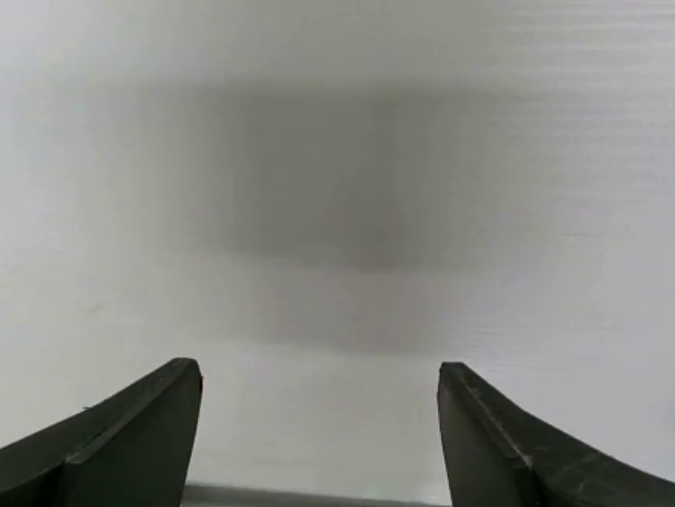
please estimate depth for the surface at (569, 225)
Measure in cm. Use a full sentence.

The estimated depth of the surface at (569, 225) from the camera is 18.5 cm.

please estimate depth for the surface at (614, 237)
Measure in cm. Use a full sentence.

The estimated depth of the surface at (614, 237) from the camera is 18.5 cm.

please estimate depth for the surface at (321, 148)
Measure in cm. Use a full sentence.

The estimated depth of the surface at (321, 148) from the camera is 17.9 cm.

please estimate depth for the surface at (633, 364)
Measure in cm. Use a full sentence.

The estimated depth of the surface at (633, 364) from the camera is 22.0 cm.

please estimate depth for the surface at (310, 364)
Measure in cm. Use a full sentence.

The estimated depth of the surface at (310, 364) from the camera is 24.3 cm.

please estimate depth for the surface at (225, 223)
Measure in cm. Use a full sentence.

The estimated depth of the surface at (225, 223) from the camera is 20.2 cm.

